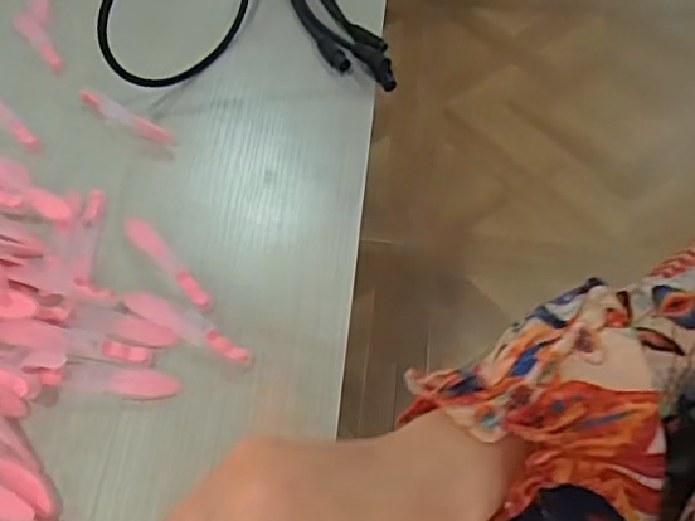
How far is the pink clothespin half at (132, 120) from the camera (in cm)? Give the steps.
Edges: (79, 93), (173, 143)
True size ~ 6.7 cm
Size in the image = sqrt((173 - 79)**2 + (143 - 93)**2) = 106 px
Focal length ~ 720 px
Distance from the camera = focal length * true size / size in the image = 720 * 6.7 / 106 = 45.5 cm
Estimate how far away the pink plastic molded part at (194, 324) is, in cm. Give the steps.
Edges: (126, 295), (249, 359)
True size ~ 7.0 cm
Size in the image = sqrt((249 - 126)**2 + (359 - 295)**2) = 139 px
Distance from the camera = focal length * true size / size in the image = 720 * 7.0 / 139 = 36.3 cm
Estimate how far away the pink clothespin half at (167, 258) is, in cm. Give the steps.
Edges: (126, 220), (210, 304)
True size ~ 6.4 cm
Size in the image = sqrt((210 - 126)**2 + (304 - 220)**2) = 119 px
Distance from the camera = focal length * true size / size in the image = 720 * 6.4 / 119 = 38.7 cm
